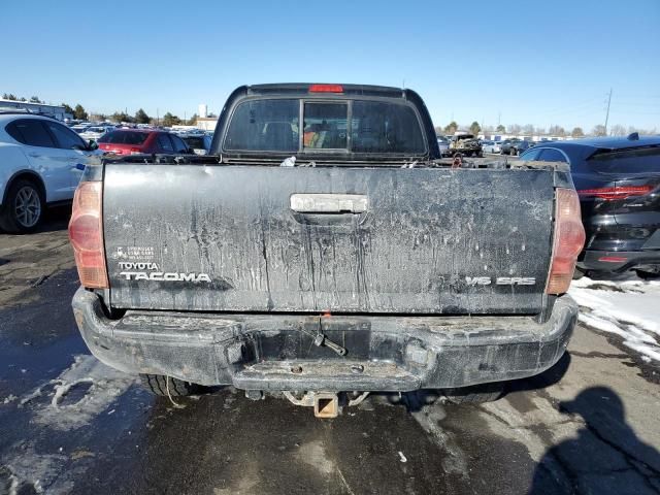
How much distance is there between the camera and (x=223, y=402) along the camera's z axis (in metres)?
3.12

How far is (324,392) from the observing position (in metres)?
2.31

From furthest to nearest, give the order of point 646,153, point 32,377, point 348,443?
point 646,153
point 32,377
point 348,443

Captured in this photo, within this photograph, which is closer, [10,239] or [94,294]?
[94,294]

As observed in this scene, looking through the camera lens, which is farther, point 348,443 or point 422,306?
point 348,443

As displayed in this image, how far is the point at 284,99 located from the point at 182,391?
2399mm

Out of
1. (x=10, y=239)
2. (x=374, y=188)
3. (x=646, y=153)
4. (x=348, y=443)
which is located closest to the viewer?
(x=374, y=188)

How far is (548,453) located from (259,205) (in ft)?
7.11

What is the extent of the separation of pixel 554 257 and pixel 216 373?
68.1 inches

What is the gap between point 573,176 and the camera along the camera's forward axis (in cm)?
566

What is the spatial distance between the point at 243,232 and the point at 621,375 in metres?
3.27

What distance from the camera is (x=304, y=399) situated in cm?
248

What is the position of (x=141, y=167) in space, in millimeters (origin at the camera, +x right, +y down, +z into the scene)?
(-902, -383, 2199)

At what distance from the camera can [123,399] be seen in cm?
311

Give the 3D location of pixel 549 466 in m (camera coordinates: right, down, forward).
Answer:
(1.21, 1.21, 2.54)

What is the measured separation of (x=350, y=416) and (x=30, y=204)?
754 cm

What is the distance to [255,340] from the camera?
2223mm

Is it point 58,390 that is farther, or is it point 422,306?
point 58,390

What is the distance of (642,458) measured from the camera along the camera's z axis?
2627mm

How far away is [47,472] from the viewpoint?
7.88 feet

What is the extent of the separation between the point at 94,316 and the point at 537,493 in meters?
2.40

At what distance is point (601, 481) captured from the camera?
7.97ft

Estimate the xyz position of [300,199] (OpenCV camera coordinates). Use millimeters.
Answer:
(-139, -227, 2176)
